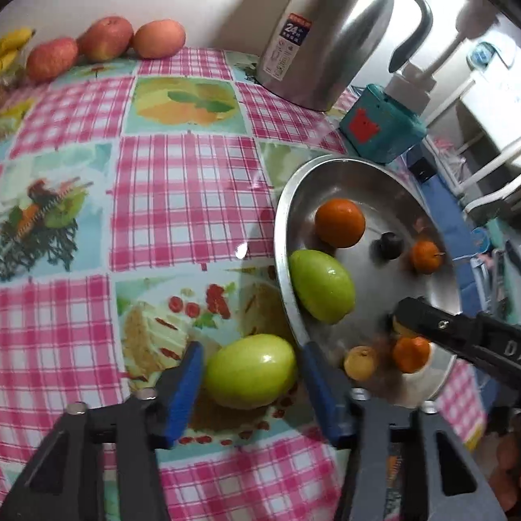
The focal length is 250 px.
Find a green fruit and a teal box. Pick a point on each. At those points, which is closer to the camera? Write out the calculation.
Green fruit: at (324, 286), depth: about 14.4 cm
Teal box: at (380, 127), depth: about 21.2 cm
Depths: 14.4 < 21.2
Answer: green fruit
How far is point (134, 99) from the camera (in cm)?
17.8
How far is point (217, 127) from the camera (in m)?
0.20
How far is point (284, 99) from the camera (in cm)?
25.5
